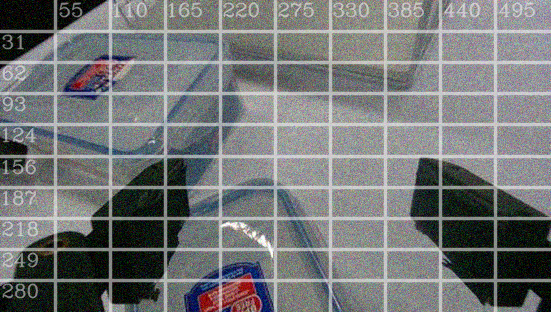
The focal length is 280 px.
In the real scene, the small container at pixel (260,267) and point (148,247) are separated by 7 cm, point to point.
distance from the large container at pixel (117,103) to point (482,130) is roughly 26 cm
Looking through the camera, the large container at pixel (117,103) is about 20 cm away.
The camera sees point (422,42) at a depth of 22 cm.
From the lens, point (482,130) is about 20 cm away.
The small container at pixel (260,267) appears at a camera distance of 13 cm.
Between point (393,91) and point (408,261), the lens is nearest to point (408,261).
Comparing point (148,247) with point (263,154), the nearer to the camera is point (148,247).
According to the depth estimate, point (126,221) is 6 cm from the camera.
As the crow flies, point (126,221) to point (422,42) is 24 cm.
